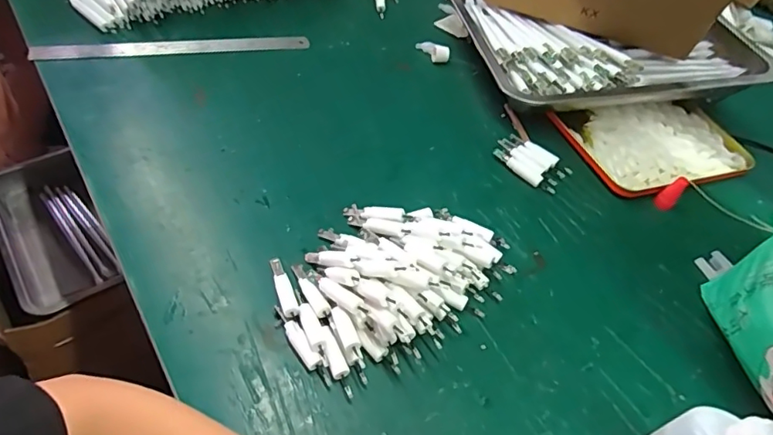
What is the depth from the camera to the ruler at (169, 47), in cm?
65.4
